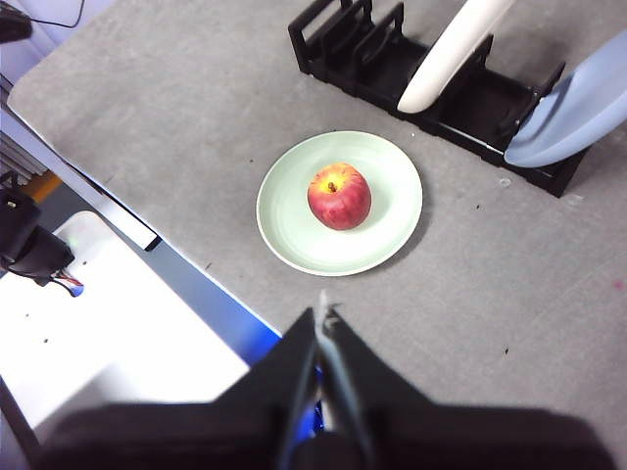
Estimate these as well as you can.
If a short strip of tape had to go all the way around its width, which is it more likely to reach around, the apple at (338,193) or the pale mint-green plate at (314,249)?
the apple
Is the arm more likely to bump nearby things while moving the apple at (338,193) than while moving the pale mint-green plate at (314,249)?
no
